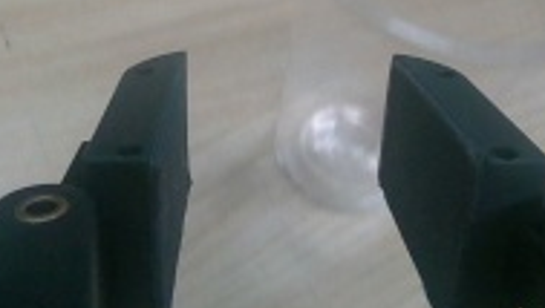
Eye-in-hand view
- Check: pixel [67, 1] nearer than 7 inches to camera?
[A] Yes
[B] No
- [B]
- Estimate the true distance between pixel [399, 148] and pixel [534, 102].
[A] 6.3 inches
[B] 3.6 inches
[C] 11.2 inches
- [A]
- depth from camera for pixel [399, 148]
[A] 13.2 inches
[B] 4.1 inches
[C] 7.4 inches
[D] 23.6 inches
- [B]
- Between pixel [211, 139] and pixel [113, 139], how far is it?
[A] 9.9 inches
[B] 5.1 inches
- [B]
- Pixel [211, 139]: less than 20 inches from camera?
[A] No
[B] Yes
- [B]
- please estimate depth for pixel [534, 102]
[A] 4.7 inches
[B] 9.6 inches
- [B]
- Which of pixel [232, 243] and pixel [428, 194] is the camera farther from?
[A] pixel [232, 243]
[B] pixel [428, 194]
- [A]
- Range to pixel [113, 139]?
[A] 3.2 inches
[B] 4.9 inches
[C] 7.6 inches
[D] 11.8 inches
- [A]
